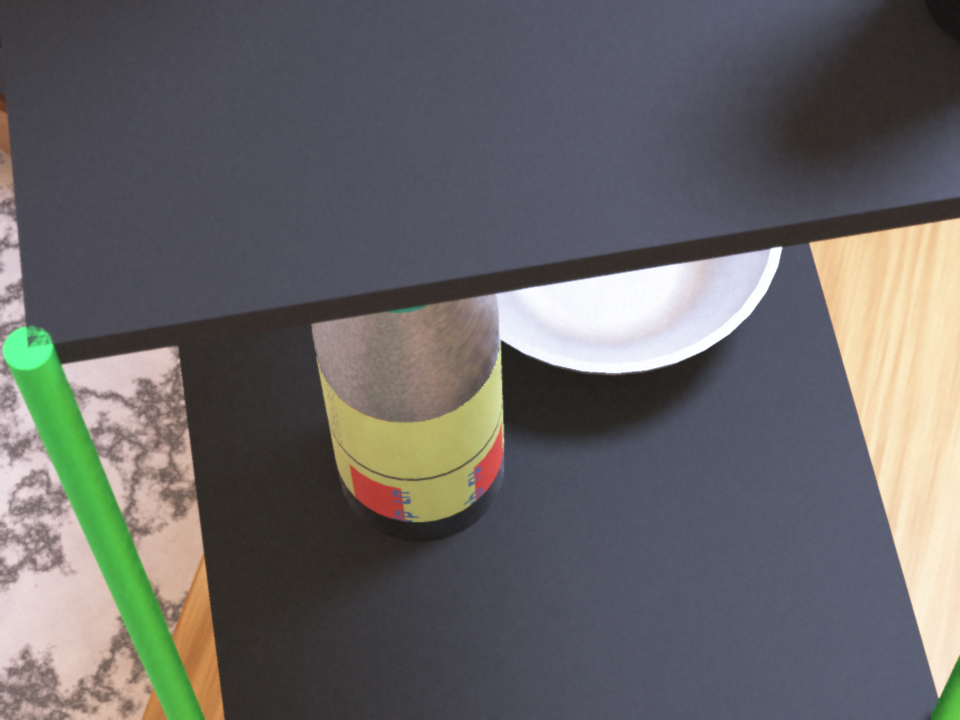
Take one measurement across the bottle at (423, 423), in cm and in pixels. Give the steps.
True span ~ 4.9 cm
Edges: (332, 438), (502, 411)
Span in pixels = sqrt((502 - 332)**2 + (438 - 411)**2) = 172 px
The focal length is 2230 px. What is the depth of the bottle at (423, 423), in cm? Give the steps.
Distance = focal length * true span / span in pixels = 2230 * 4.9 / 172 = 63.5 cm
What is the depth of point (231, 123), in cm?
39.2
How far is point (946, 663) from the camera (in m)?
0.972
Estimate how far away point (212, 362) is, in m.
0.706
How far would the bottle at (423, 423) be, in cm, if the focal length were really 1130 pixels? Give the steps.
Distance = focal length * true span / span in pixels = 1130 * 4.9 / 172 = 32.2 cm
